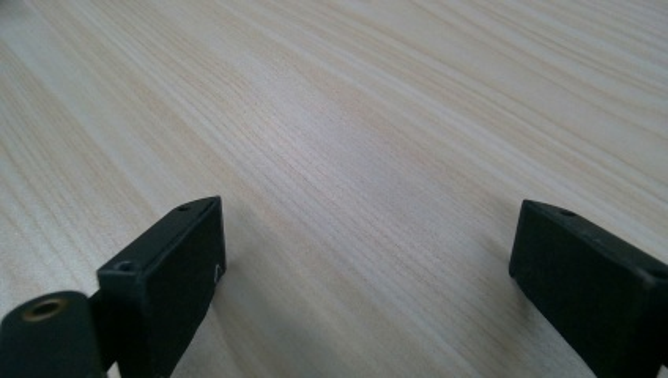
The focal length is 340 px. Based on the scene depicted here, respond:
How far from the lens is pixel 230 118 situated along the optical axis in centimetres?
12.8

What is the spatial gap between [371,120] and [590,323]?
3.48 inches

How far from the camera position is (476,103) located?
5.17 inches

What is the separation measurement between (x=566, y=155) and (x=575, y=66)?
4.7 centimetres

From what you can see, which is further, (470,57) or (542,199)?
(470,57)

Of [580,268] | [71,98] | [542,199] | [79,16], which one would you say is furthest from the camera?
[79,16]

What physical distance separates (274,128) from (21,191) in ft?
0.29

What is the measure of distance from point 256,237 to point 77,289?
2.09 inches

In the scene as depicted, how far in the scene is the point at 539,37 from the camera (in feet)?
0.49

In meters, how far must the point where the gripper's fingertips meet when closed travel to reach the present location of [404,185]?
0.02

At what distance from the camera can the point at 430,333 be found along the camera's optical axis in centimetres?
9.2

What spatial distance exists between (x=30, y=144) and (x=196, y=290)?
102 millimetres

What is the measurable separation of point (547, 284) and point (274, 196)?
0.258 feet

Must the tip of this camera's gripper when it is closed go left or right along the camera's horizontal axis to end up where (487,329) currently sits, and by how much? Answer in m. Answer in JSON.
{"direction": "right", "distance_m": 0.033}

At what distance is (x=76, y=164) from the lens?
0.392ft

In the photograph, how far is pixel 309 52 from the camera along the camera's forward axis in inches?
5.70

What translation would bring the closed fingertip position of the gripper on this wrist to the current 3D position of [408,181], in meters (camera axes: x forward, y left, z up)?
(0.003, -0.016, 0.009)

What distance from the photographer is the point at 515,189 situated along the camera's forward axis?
0.11 metres

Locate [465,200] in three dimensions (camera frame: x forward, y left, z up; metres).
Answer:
(0.111, -0.043, -0.004)

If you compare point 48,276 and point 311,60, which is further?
point 311,60

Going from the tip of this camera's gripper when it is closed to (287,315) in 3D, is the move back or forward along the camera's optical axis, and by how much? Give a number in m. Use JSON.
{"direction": "back", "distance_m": 0.018}

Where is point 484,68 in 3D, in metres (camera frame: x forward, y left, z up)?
(0.140, -0.062, 0.049)

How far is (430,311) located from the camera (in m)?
0.10

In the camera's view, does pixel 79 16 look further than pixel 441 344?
Yes

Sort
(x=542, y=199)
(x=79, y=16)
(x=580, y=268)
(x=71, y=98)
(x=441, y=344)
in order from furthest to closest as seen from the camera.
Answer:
1. (x=79, y=16)
2. (x=71, y=98)
3. (x=542, y=199)
4. (x=441, y=344)
5. (x=580, y=268)

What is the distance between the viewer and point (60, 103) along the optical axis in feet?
0.44

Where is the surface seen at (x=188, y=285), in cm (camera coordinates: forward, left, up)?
(7.0, 3.0, -2.0)
